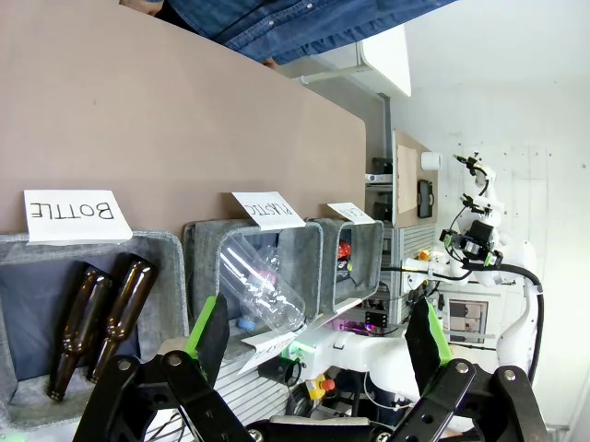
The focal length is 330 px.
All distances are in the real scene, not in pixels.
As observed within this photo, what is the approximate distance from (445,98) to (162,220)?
3.456m

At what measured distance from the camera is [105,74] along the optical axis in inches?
15.69

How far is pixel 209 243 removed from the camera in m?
0.496

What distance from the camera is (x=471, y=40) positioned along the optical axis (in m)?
2.237

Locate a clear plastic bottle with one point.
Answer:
(263, 281)

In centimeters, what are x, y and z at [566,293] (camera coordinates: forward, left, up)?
(250.5, -271.8, -67.4)

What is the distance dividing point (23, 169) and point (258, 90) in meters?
0.486

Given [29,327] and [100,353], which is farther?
[100,353]

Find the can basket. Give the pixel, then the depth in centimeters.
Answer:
(359, 258), 101.4 centimeters

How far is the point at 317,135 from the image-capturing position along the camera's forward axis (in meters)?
0.855

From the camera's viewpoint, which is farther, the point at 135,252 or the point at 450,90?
the point at 450,90

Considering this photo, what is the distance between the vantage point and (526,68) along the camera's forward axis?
233.2 centimetres

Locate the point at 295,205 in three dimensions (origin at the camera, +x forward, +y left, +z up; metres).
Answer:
(0.791, -0.001, 0.048)

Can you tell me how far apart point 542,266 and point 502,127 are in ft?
4.762

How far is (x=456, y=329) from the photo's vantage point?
8.547ft

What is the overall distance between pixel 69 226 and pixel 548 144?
11.893 ft

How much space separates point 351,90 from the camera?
2884 millimetres

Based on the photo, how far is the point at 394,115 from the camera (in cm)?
350.5

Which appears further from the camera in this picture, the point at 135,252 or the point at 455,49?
the point at 455,49
